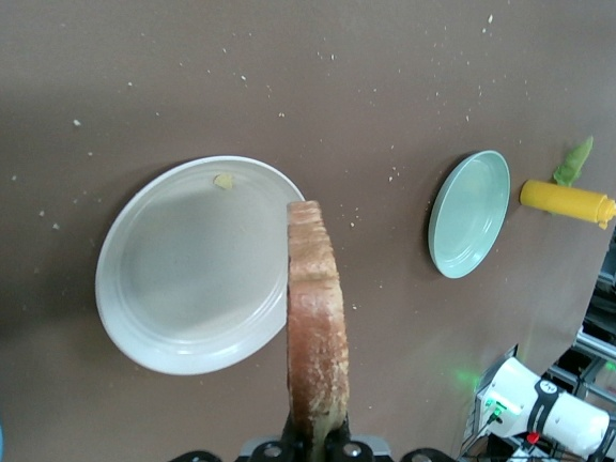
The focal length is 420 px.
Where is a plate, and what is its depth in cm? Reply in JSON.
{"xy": [190, 278], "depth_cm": 35.9}
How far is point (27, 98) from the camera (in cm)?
25.0
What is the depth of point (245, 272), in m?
0.39
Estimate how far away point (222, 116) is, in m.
0.34
